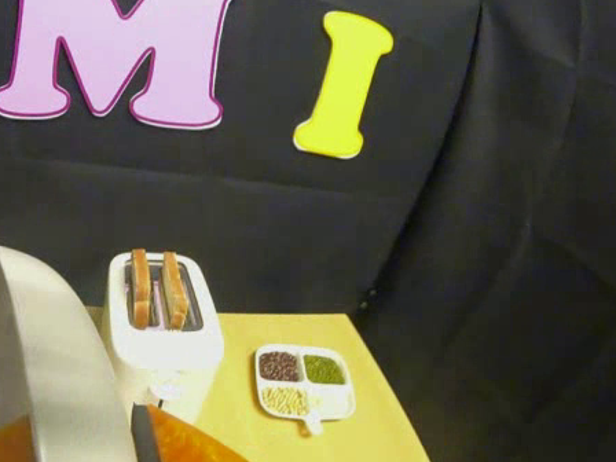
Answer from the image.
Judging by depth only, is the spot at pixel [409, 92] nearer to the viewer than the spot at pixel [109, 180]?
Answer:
nope
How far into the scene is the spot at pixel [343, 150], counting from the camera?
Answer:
about 86.9 cm
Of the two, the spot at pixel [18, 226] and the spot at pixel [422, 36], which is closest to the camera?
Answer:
the spot at pixel [18, 226]
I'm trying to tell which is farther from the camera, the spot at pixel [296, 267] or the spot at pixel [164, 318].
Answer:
the spot at pixel [296, 267]
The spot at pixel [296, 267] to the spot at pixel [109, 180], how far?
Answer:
about 45.8 cm
